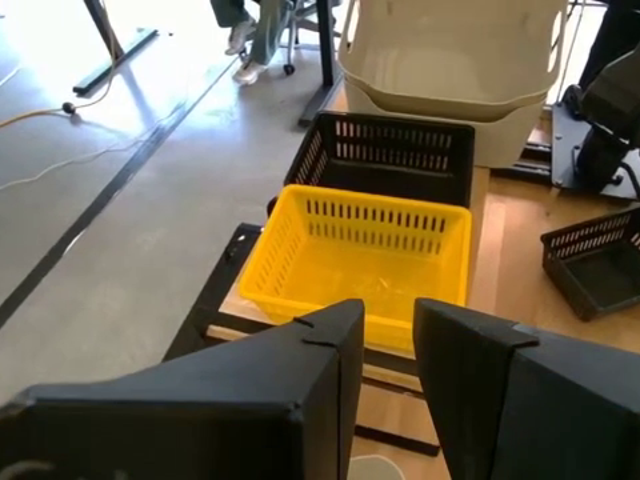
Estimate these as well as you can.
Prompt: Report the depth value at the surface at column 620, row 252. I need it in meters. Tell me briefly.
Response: Estimated at 0.55 metres.

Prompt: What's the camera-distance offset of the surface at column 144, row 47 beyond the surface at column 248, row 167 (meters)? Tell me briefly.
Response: Around 1.13 metres deeper.

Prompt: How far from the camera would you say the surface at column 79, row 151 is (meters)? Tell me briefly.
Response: Close to 2.51 metres.

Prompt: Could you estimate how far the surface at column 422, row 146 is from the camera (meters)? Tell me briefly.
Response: Estimated at 0.43 metres.

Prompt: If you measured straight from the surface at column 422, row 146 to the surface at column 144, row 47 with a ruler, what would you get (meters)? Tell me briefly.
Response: Looks like 3.57 metres.

